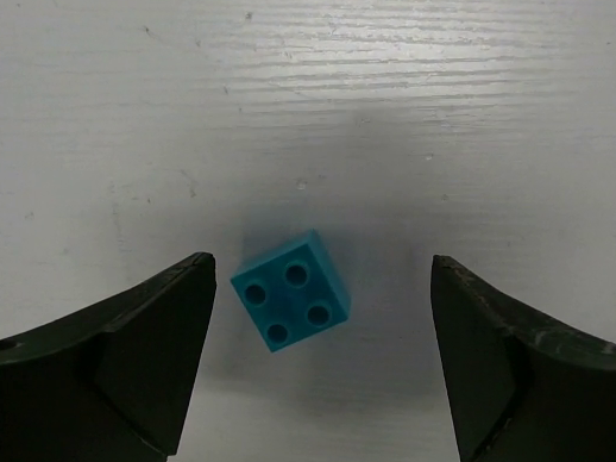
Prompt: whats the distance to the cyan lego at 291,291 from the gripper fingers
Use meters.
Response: around 0.017 m

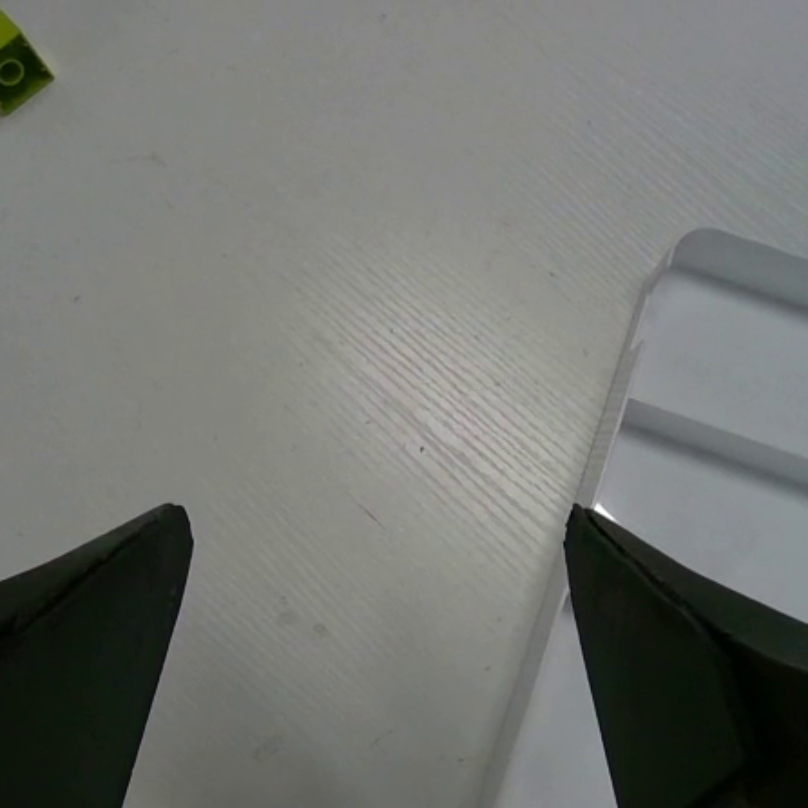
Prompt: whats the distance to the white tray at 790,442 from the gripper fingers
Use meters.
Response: around 0.234 m

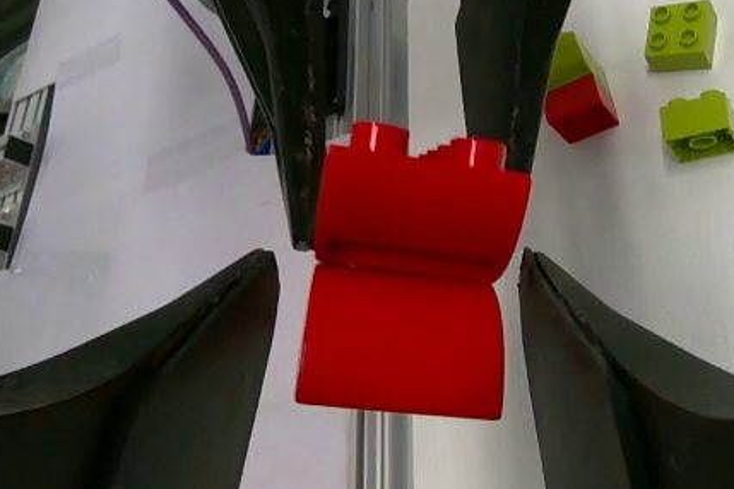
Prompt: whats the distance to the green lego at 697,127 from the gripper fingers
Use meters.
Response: around 0.225 m

